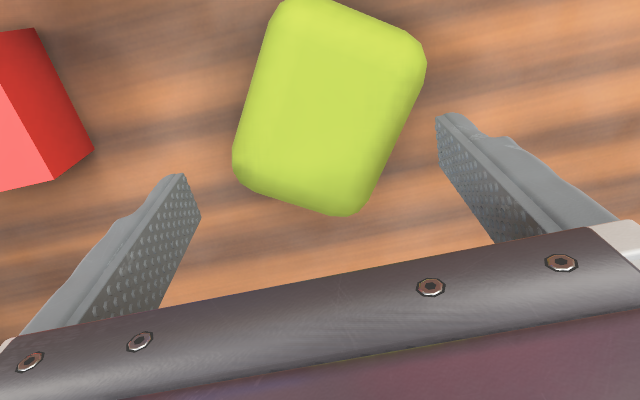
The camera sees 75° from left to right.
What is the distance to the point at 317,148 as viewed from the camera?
7.75 inches

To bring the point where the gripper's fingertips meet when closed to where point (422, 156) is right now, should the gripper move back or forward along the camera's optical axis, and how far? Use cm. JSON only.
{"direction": "forward", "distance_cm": 7.3}

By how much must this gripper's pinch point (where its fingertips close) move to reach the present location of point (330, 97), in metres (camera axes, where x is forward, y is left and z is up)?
(0.001, -0.008, 0.032)

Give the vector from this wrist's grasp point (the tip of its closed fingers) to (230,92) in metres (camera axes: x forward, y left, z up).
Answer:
(0.053, 0.048, 0.048)

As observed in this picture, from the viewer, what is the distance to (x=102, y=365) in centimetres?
6.9

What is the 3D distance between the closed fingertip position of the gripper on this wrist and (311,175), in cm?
1.8

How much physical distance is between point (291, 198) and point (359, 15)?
0.091 metres

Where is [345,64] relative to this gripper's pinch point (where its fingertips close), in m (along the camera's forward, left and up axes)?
(-0.005, -0.014, 0.045)

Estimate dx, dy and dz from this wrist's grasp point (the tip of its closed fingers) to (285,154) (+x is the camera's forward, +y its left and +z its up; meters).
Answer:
(0.013, 0.013, 0.008)

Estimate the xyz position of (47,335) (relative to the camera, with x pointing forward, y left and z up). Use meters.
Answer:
(0.080, 0.052, -0.026)

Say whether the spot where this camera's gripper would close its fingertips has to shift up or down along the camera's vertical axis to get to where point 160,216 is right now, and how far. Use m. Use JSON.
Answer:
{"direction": "down", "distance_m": 0.020}

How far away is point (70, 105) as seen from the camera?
0.238 m

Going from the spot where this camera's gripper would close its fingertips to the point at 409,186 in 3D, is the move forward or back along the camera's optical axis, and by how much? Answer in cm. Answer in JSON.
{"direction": "forward", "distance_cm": 8.3}

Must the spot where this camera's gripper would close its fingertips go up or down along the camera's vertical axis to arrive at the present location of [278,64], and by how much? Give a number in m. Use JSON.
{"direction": "up", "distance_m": 0.045}

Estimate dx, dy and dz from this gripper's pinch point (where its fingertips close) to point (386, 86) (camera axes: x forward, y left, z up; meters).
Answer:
(-0.001, -0.033, 0.037)

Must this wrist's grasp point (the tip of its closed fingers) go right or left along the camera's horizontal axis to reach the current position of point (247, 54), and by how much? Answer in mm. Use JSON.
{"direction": "left", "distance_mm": 36}

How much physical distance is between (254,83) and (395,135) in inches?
2.79

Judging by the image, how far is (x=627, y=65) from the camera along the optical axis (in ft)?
0.776

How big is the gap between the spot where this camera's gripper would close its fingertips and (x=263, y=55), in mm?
55

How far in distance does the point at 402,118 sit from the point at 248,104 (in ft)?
0.239
